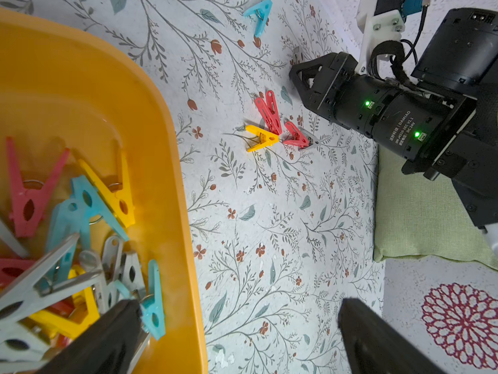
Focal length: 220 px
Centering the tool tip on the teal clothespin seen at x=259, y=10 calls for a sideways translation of 0.8 inches right.
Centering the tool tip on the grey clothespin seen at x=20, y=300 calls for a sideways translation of 4.7 inches left.
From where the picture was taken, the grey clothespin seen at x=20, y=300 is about 4.6 inches away.
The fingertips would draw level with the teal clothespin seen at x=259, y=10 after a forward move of 11.7 inches.
